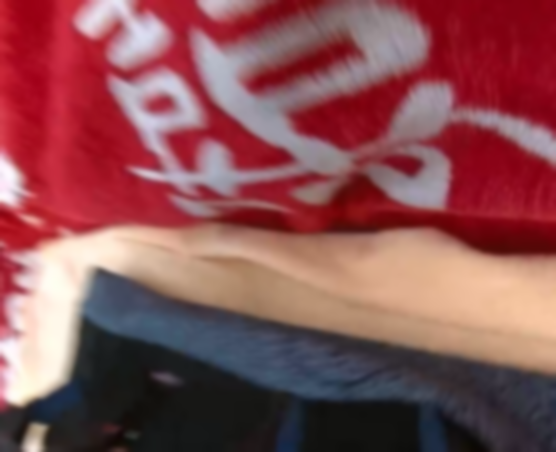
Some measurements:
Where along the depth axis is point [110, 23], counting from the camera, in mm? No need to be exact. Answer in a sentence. From where the picture was taken, point [110, 23] is about 107 mm away.
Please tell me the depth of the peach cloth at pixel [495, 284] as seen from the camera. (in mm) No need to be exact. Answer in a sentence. The estimated depth of the peach cloth at pixel [495, 284] from the camera is 112 mm.
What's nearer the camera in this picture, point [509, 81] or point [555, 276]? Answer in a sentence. Between point [555, 276] and point [509, 81], the nearer to the camera turns out to be point [509, 81].
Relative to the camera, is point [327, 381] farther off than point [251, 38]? Yep
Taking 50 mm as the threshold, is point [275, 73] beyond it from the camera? Yep
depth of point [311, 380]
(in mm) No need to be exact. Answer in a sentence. The distance from the camera to point [311, 380] is 141 mm.
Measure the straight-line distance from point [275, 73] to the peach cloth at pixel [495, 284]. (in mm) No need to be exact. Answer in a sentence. Measured in 3D, the distance from point [275, 73] to the peach cloth at pixel [495, 284] is 94 mm.
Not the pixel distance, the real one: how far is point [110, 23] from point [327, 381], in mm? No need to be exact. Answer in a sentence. Point [110, 23] and point [327, 381] are 149 mm apart.
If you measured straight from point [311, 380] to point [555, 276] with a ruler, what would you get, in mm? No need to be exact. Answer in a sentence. The actual distance between point [311, 380] and point [555, 276] is close to 97 mm.
